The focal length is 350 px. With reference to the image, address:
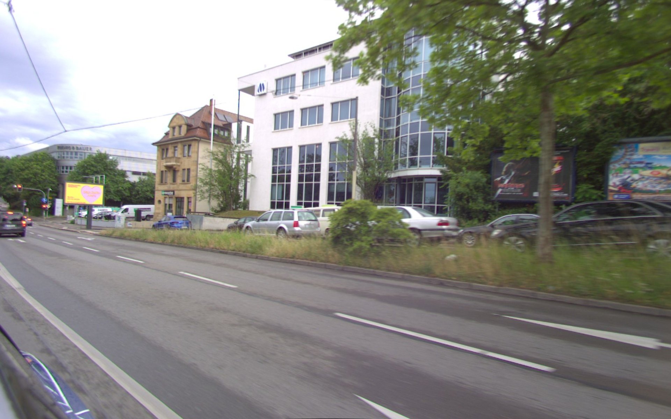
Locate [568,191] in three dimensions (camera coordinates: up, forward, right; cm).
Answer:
(78, 1691, 1155)

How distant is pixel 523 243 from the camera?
8448 millimetres

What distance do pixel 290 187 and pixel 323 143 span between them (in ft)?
27.4

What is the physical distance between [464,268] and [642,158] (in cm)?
1307

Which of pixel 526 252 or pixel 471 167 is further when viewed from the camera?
pixel 471 167

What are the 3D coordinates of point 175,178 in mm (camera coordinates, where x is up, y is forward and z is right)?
(3993, 48168, -21409)

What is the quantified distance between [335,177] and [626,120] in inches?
761

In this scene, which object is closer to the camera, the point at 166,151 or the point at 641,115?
the point at 641,115

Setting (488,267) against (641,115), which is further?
(641,115)

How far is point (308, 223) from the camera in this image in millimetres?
15033

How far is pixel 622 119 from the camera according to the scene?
15.6 m

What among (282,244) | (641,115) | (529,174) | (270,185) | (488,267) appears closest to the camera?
(488,267)

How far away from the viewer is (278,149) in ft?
112

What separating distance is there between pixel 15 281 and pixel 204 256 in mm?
6748

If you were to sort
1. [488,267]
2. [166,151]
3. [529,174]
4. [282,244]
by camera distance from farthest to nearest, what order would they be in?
[166,151], [529,174], [282,244], [488,267]

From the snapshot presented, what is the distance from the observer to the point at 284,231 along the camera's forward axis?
49.5 feet

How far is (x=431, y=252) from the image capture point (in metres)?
9.53

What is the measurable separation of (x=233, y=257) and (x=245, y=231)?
2062mm

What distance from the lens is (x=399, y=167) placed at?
26896mm

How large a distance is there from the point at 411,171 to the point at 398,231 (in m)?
17.2

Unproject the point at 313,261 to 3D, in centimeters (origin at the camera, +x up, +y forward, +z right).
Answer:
(-167, 1124, -54)

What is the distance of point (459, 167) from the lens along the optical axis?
1939 cm

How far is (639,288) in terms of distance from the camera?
19.6 feet
